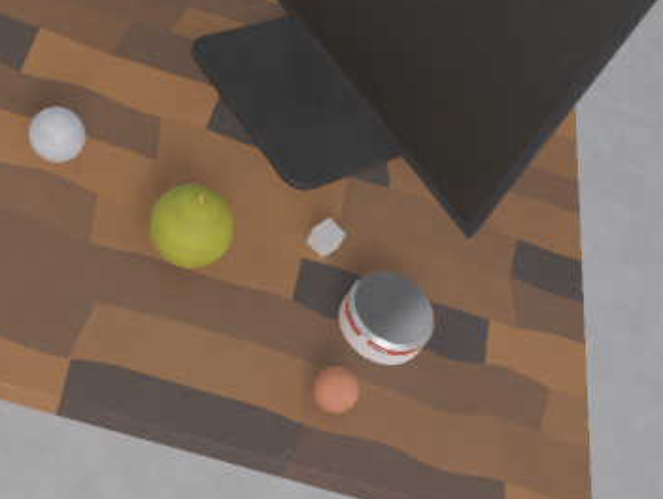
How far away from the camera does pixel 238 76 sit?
0.99 m

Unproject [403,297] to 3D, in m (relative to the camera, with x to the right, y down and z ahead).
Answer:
(0.066, 0.045, 0.861)

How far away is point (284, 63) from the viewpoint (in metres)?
1.03

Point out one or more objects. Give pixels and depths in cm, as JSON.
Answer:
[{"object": "ball", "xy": [57, 135], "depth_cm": 82.4}, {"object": "cube", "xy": [325, 237], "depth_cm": 88.7}, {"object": "can", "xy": [386, 318], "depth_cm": 84.0}]

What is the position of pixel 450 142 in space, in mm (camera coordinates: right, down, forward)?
(108, -97, 853)

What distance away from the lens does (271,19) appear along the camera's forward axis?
1.06 meters

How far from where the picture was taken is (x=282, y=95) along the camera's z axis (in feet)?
3.27

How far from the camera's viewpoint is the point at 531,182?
106.6cm

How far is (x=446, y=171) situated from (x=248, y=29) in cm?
31.5

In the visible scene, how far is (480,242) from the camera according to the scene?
98.4 cm

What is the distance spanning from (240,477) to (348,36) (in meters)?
0.91

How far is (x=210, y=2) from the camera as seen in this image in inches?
41.69

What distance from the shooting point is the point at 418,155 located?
89.2 centimetres
